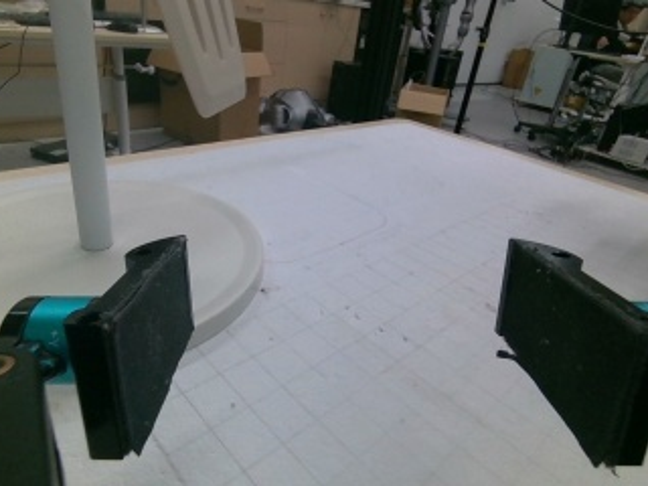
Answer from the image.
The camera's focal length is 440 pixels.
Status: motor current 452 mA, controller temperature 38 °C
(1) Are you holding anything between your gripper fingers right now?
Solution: No, nothing.
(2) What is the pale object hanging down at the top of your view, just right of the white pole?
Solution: It's the slotted head of a spatula or turner.
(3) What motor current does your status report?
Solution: The motor current is 452 mA.
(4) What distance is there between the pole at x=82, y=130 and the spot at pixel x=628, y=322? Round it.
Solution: 25 centimeters
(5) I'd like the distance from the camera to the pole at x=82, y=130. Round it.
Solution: 23 centimeters
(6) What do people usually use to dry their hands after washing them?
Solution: A towel.
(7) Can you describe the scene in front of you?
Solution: I'm looking across a white tabletop with a faint grid drawn on it, with my two black gripper fingers in the foreground. On the left there is a round white base with an upright pole, and a pale slotted spatula head hangs near it. Behind the table is a cluttered room with cardboard boxes, cabinets and equipment.
